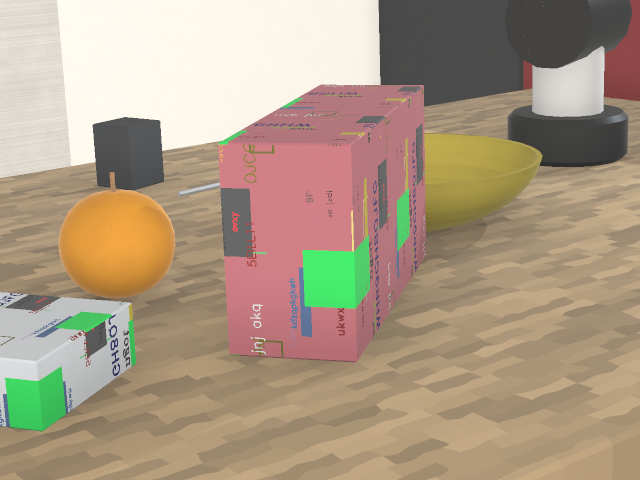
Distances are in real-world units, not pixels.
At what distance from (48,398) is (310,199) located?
13.7 centimetres

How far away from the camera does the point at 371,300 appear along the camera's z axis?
0.59 m

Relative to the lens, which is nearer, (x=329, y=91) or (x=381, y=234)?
(x=381, y=234)

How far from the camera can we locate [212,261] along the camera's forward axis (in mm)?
729

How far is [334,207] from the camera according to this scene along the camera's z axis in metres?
0.55

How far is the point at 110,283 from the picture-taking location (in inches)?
25.37

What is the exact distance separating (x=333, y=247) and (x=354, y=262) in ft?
0.04

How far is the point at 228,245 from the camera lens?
0.56 meters

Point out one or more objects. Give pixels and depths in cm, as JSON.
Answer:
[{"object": "box", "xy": [322, 220], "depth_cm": 54.8}]

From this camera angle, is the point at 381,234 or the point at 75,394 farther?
the point at 381,234

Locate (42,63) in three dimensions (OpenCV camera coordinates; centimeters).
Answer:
(-42.8, -27.3, 198.2)

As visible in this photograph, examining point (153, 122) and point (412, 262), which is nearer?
point (412, 262)

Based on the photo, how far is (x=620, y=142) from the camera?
95.1 centimetres

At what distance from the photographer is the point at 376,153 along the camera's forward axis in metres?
0.59

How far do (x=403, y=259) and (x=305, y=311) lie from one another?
11.0cm

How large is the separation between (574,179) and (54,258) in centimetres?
37.2

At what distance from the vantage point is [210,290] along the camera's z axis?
26.56 inches

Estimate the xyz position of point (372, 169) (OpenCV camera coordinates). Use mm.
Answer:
(24, -32, 579)
